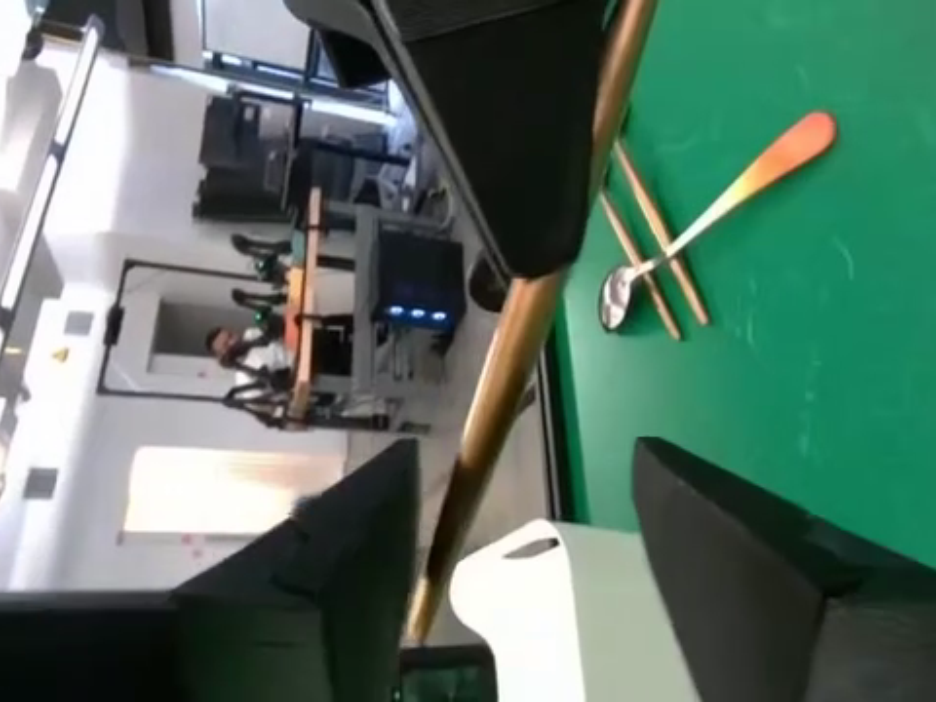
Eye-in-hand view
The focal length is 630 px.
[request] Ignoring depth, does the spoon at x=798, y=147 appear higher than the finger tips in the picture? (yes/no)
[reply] yes
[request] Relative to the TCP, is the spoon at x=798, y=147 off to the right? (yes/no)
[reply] yes
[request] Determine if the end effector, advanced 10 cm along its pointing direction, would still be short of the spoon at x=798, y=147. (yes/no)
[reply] yes
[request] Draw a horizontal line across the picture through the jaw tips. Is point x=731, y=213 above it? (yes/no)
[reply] yes
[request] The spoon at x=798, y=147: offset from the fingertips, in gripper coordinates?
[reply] 12.0 cm to the right, 4.9 cm up and 16.6 cm forward
